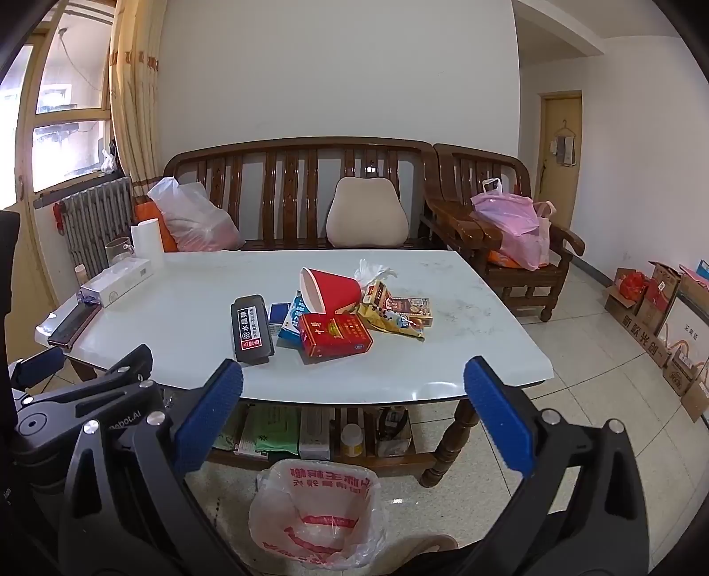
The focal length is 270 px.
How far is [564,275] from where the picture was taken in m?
1.13

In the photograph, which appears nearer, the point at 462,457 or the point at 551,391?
the point at 462,457

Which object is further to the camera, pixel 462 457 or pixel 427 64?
pixel 427 64

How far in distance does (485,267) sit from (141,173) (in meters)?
1.85

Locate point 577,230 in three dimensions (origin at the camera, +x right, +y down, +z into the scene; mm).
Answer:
(2310, -561, 2088)

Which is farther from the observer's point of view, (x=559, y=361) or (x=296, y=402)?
(x=559, y=361)

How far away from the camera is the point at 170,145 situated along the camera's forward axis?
1.30 meters

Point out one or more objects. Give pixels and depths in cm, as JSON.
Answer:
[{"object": "black case", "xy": [251, 330], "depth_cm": 34.2}, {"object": "plastic bag", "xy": [317, 510], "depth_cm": 49.0}, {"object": "yellow snack wrapper", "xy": [390, 321], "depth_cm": 39.5}, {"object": "white table", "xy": [186, 319], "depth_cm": 40.9}, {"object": "red box", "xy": [335, 339], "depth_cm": 33.2}, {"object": "red paper cup", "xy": [331, 289], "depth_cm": 39.9}]

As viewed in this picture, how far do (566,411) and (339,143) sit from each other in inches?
67.29

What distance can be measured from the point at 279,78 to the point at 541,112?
10.149 ft

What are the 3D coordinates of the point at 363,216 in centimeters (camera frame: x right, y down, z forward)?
(4.0, -33.7, 132.0)

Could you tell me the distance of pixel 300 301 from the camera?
410 millimetres

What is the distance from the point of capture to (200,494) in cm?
50.3

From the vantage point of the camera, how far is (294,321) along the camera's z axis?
363mm

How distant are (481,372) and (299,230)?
1.47m

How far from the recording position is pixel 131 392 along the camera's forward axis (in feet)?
0.25

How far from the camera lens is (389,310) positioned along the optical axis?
1.385 feet

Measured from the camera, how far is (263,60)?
114.7cm
